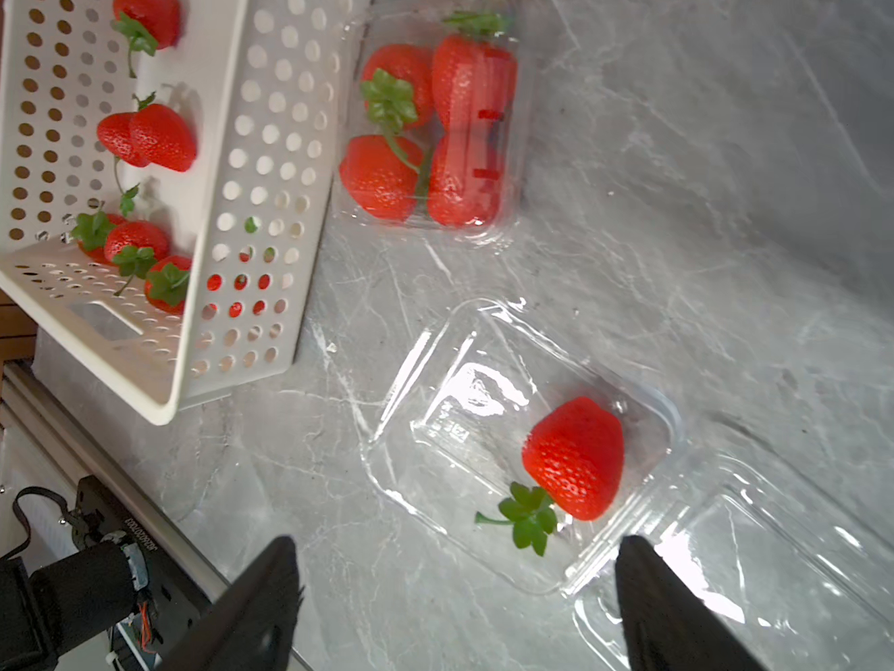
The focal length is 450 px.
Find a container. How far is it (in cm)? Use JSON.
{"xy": [487, 374], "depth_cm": 23.4}
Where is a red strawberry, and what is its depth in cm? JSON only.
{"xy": [572, 456], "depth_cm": 17.7}
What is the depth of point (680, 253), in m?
0.189
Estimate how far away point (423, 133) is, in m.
0.209
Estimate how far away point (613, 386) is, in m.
0.204
